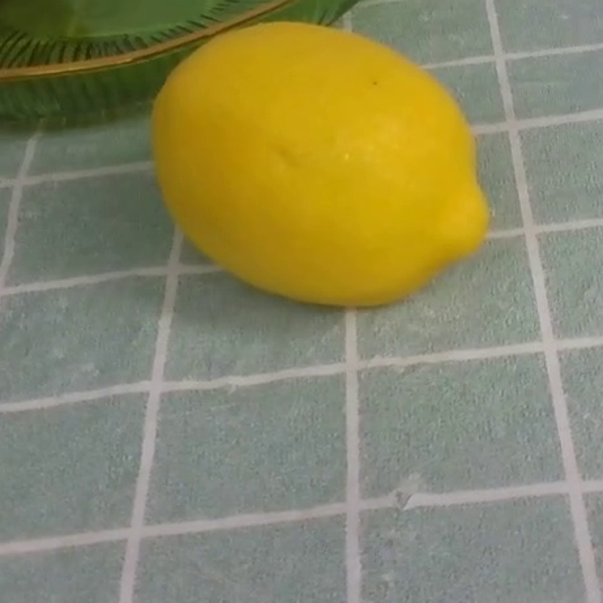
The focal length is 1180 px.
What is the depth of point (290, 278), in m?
0.28
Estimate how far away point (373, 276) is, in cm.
27.6
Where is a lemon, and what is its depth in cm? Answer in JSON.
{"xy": [315, 161], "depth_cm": 26.2}
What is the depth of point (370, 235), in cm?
26.7
